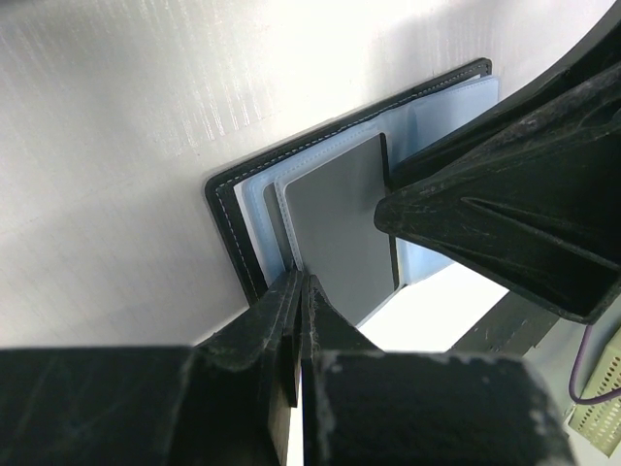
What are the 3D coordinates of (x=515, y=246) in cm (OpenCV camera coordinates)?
(7.1, 0.3, 13.3)

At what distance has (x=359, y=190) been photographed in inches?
6.33

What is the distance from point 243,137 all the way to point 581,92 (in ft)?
0.336

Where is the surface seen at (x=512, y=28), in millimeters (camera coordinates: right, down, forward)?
(102, -107, 193)

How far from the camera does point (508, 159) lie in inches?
4.63

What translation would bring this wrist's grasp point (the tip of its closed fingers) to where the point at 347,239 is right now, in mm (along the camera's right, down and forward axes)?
(19, -15, 17)

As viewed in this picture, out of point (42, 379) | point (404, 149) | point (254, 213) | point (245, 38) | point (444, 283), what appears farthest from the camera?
point (444, 283)

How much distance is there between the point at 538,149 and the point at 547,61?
6.11 inches

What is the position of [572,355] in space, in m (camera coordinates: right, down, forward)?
(0.386, 0.178, 0.560)

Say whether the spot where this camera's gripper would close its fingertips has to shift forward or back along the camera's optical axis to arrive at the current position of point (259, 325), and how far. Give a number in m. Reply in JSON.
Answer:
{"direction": "back", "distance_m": 0.061}

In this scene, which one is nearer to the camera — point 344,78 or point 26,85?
point 26,85

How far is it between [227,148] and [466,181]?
0.081 metres

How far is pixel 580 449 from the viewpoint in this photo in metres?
0.802

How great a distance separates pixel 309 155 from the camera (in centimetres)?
14.2

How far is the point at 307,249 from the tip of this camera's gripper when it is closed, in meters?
0.012

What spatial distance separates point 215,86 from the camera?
0.116m

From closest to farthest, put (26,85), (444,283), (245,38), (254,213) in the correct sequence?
1. (26,85)
2. (245,38)
3. (254,213)
4. (444,283)

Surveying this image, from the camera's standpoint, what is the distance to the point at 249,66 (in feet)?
0.394

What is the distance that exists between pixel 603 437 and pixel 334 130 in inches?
37.29

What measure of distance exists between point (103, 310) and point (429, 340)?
0.214 metres

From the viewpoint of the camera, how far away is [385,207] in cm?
15.0

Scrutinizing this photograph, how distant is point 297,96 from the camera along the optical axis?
0.134m

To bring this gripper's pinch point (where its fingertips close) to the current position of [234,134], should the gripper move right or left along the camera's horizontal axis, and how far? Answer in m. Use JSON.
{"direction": "left", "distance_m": 0.022}

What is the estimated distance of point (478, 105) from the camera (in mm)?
189

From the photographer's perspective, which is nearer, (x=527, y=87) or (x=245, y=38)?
(x=245, y=38)

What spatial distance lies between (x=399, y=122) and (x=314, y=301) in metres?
0.095

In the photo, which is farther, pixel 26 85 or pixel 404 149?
pixel 404 149
